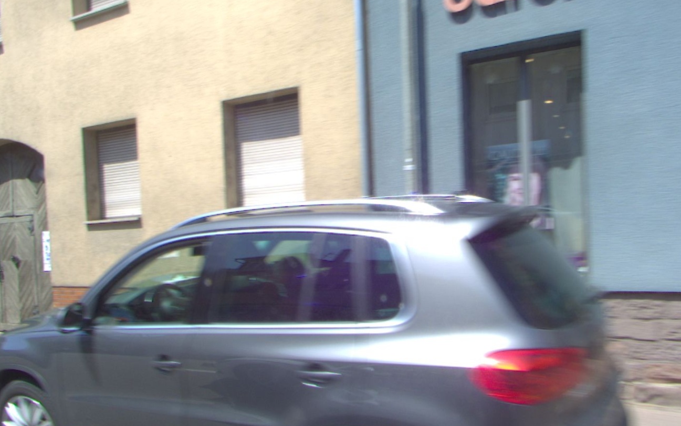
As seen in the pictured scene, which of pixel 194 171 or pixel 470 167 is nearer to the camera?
pixel 470 167

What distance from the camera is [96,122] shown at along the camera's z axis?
7.28 m

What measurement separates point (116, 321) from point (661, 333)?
4.03 m

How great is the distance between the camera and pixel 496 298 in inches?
75.0

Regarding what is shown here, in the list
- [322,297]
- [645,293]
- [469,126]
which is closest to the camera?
[322,297]

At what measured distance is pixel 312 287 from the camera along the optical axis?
7.46ft

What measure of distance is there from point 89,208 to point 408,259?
652 centimetres

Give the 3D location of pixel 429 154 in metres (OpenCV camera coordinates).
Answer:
(0.86, -0.54, 4.94)

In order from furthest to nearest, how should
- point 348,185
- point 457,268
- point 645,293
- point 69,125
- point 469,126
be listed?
point 69,125 > point 348,185 > point 469,126 > point 645,293 > point 457,268

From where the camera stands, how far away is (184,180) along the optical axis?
21.4 ft

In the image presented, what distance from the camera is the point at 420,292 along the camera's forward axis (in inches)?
80.5

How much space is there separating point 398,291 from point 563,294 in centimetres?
67

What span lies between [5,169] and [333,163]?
20.9 feet

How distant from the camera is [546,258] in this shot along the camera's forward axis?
2.35 metres

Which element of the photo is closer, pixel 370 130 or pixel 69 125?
pixel 370 130

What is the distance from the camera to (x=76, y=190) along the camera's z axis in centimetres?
751

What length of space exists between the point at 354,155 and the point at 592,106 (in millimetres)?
2257

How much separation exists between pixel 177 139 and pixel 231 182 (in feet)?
3.06

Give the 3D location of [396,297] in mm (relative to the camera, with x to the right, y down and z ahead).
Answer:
(237, 338, 2124)

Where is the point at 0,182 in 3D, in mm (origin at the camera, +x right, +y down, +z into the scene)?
(-5596, -477, 8892)

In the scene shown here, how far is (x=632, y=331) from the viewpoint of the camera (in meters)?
4.10

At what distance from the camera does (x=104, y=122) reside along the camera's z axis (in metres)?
7.21

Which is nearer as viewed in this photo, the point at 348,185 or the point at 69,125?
the point at 348,185
